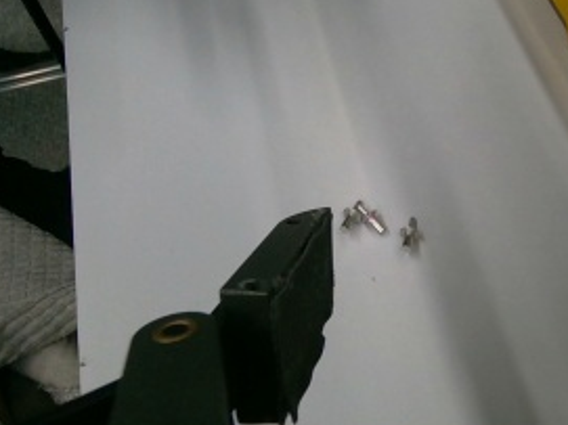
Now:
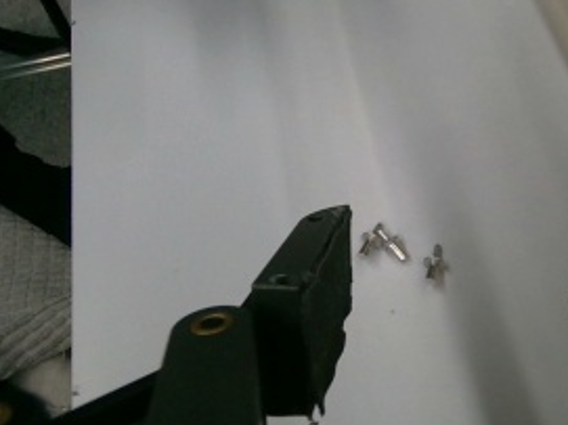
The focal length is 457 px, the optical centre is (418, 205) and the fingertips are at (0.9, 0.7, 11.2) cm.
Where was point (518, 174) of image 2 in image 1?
[487, 155]
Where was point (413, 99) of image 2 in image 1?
[389, 91]
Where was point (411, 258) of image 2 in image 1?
[389, 230]
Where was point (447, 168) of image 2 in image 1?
[420, 150]
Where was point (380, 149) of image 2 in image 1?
[358, 136]
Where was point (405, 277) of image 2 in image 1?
[383, 247]
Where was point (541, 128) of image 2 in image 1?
[506, 113]
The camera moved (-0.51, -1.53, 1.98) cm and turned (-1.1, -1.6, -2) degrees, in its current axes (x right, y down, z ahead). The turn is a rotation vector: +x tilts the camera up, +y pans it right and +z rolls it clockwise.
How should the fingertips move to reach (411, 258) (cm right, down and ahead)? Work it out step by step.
In image 1: (389, 230)
Lens distortion: small
Without the rotation = (389, 230) rotated by (1.1, 1.6, 2) degrees = (401, 220)
Shift in y = 220 - 258 = -38 px
Pixels from centre = 220 - 205 = 15 px
Depth = (focal length * move down - pixels from centre * move ahead) / shift = (457 * (-1.53) - 15 * 1.98) / (-38) = (-699.21 - 29.7) / (-38) = -728.91 / (-38) = 19.2 cm
Right of the camera = (x - centre x) * depth / focal length = (411 - 418) * 19.2 / 457 = -0.3 cm
Down from the camera = (y - centre y) * depth / focal length = (258 - 205) * 19.2 / 457 = 2.2 cm
Offset = (right, down, depth) - fingertips = (-0.3, 2.2, 19.2) - (0.9, 0.7, 11.2) = (-1.2, 1.5, 8.0) cm
Between the fingers? no
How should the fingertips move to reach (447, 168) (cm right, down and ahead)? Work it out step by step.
In image 1: (420, 150)
Lens distortion: small
Without the rotation = (420, 150) rotated by (1.1, 1.6, 2) degrees = (435, 141)
Shift in y = 141 - 168 = -27 px
Pixels from centre = 141 - 205 = -64 px
Depth = (focal length * move down - pixels from centre * move ahead) / shift = (457 * (-1.53) - (-64) * 1.98) / (-27) = (-699.21 - (-126.72)) / (-27) = -572.49 / (-27) = 21.2 cm
Right of the camera = (x - centre x) * depth / focal length = (447 - 418) * 21.2 / 457 = 1.3 cm
Down from the camera = (y - centre y) * depth / focal length = (168 - 205) * 21.2 / 457 = -1.7 cm
Offset = (right, down, depth) - fingertips = (1.3, -1.7, 21.2) - (0.9, 0.7, 11.2) = (0.4, -2.4, 10.0) cm
Between the fingers? no
